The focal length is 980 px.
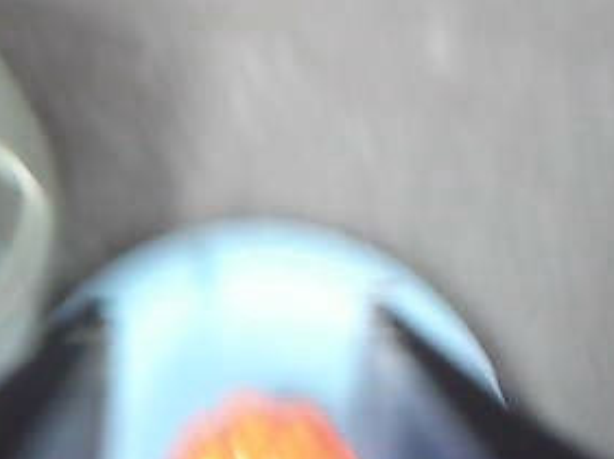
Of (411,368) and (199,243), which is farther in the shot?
(199,243)

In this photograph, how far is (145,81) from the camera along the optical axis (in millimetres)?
474

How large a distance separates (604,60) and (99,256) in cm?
24.8

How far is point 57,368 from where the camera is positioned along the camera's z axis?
10.6 centimetres

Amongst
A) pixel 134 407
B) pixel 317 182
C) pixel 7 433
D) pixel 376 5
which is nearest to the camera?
pixel 7 433

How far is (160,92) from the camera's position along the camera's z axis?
470 mm

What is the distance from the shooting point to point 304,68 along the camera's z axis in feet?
1.548

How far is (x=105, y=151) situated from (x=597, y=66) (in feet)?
0.760

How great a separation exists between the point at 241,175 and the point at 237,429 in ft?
0.464

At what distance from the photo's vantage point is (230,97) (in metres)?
0.467

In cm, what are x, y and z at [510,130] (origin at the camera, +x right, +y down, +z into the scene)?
(9.1, -4.5, 44.9)

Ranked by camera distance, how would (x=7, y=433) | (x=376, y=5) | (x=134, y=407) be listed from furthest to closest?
(x=376, y=5) > (x=134, y=407) > (x=7, y=433)

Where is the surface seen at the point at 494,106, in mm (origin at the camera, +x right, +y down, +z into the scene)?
(86, -57, 455)

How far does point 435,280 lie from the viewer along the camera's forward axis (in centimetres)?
42.0

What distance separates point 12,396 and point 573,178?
369 millimetres

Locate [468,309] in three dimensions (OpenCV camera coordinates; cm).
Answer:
(6.6, 3.2, 41.4)

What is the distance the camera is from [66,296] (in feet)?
1.403

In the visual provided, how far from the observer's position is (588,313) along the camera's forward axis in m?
0.410

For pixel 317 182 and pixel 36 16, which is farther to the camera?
pixel 36 16

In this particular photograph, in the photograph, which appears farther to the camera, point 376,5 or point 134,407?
point 376,5

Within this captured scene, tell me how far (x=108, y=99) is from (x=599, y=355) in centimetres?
24.8

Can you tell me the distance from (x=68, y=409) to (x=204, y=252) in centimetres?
30.6

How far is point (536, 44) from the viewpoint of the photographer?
0.468 meters
